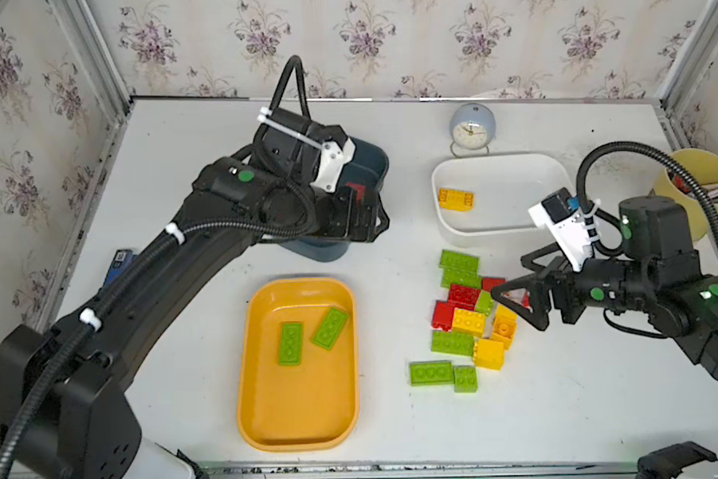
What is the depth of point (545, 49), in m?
1.215
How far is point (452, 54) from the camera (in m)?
1.221
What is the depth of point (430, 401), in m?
0.844
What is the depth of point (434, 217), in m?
0.984
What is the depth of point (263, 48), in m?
1.200
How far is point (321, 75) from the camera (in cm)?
124.3
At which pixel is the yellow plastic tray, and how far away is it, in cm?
(300, 342), 90.8 cm
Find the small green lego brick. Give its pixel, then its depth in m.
(467, 378), 0.852 m
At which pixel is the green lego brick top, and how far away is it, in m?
(455, 268), 0.980 m
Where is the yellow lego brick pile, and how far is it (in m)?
(488, 354), 0.865 m
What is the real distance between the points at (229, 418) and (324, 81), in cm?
70.2
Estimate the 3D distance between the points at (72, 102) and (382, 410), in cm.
79.6
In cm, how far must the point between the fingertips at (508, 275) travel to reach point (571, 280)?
10.4
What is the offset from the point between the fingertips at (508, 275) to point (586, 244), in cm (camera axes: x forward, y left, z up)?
-7.6, -7.6, 5.2
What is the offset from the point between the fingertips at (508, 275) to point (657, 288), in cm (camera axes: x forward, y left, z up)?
-15.9, -12.0, 1.8
